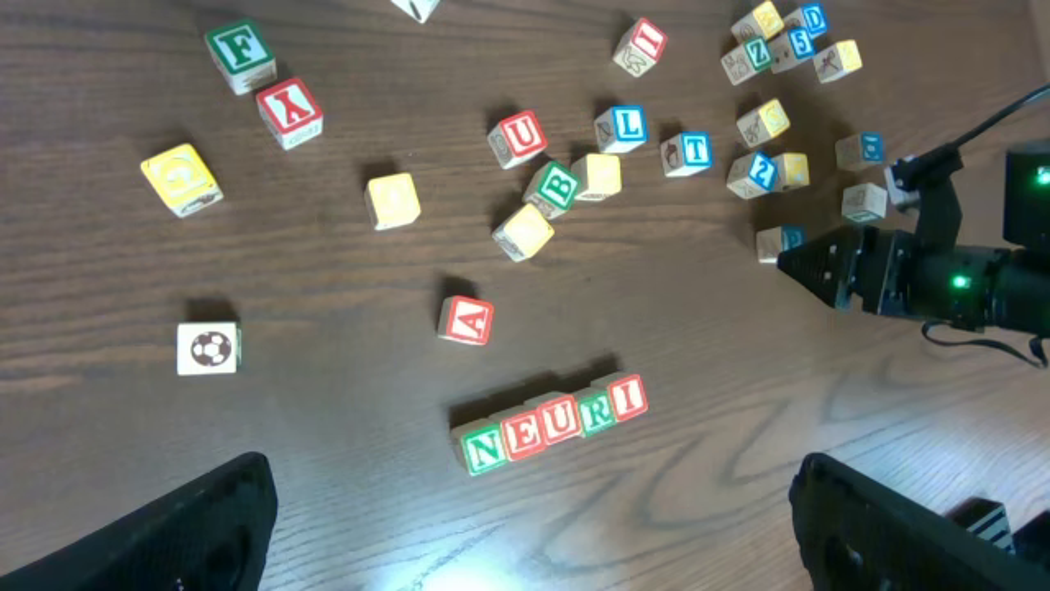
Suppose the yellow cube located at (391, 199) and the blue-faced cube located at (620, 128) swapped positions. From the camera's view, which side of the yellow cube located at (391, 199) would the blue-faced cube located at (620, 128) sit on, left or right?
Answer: Left.
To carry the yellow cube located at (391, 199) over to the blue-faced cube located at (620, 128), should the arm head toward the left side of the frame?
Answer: No.
